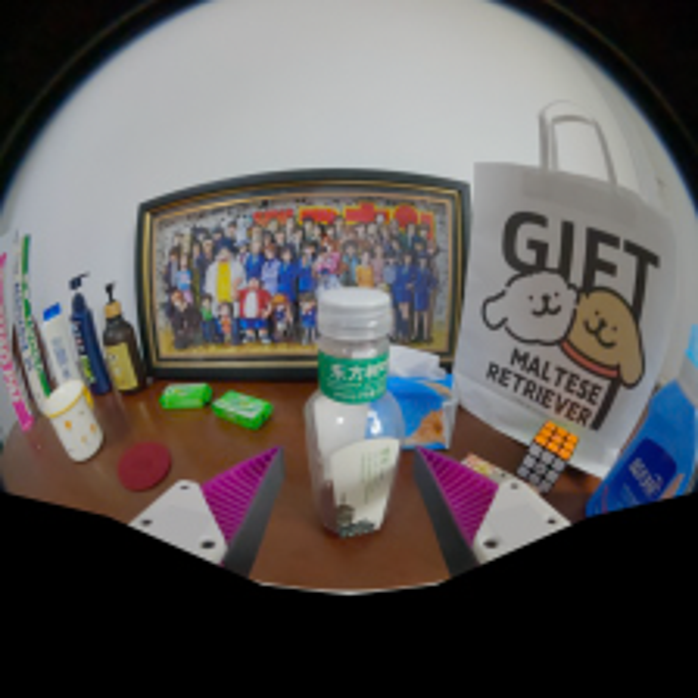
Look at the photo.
Comparing how far the colourful puzzle cube at x=556, y=447 and the brown wooden counter at x=313, y=556 are from the camera, the farther is the colourful puzzle cube.
Measured from the camera, the small red round lid at x=144, y=465 is 9.3 inches away.
The depth at the bottle at x=356, y=412 is 5.9 inches.
The depth of the blue-and-white packet at x=415, y=397 is 11.5 inches.
The white paper gift bag at x=571, y=306 is at a depth of 8.5 inches.
